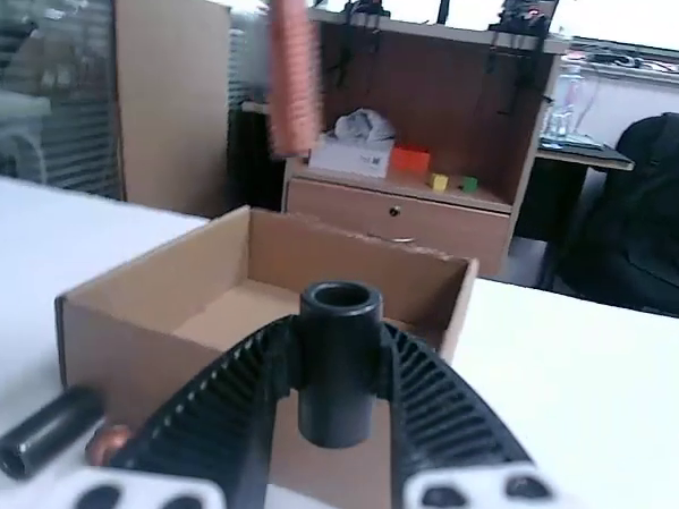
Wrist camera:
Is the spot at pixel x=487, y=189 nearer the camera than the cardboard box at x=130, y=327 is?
no

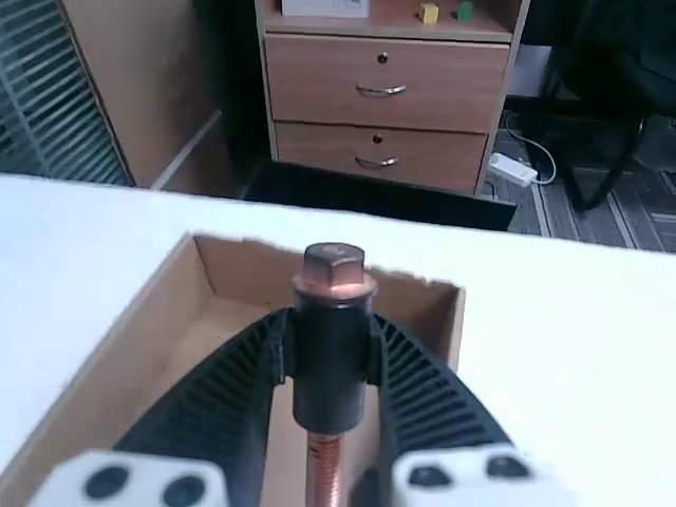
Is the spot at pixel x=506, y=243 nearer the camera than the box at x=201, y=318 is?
no

